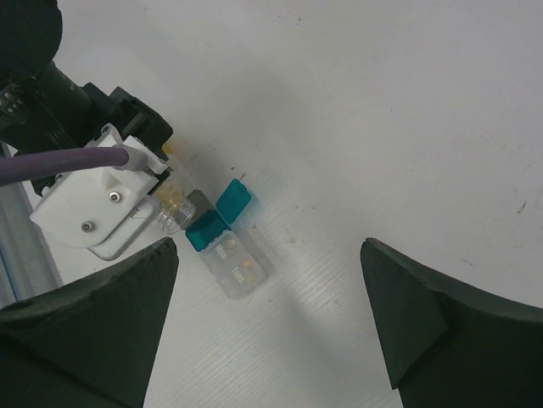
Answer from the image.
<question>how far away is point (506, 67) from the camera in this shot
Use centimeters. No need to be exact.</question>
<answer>Somewhere near 33 centimeters.</answer>
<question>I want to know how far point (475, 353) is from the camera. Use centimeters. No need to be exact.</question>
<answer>Looks like 7 centimeters.</answer>
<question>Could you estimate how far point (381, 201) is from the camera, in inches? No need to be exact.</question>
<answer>About 12 inches.</answer>
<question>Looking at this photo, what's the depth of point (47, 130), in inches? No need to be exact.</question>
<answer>The camera is 8 inches from point (47, 130).</answer>
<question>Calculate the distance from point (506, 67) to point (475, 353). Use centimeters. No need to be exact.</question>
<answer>The distance is about 37 centimeters.</answer>
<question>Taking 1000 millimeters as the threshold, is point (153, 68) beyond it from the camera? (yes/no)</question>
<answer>no</answer>
